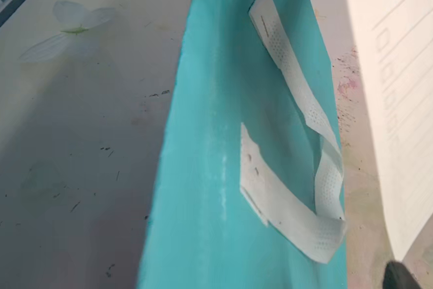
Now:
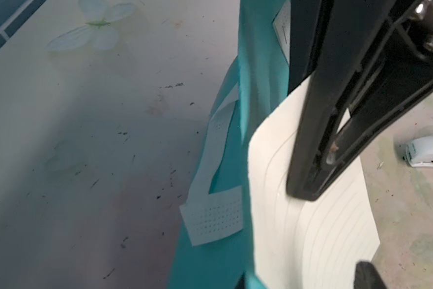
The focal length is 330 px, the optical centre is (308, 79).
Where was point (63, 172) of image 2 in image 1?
[39, 195]
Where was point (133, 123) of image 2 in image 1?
[116, 137]
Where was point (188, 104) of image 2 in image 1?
hidden
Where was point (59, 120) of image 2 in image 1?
[34, 138]
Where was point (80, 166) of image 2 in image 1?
[58, 188]
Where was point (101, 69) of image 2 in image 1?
[78, 79]
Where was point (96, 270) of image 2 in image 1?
out of view
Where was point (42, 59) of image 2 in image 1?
[14, 73]
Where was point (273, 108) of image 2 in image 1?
moved
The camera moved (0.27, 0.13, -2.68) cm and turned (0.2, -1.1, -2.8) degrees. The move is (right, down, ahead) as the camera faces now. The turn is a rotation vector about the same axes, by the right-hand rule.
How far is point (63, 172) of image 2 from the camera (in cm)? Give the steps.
In image 1: (39, 195)
Lens distortion: small, but non-square pixels can throw off triangulation
Estimated depth ≈ 33.3 cm
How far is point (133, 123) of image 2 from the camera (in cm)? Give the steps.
In image 1: (116, 137)
Lens distortion: small, but non-square pixels can throw off triangulation
Estimated depth ≈ 36.9 cm
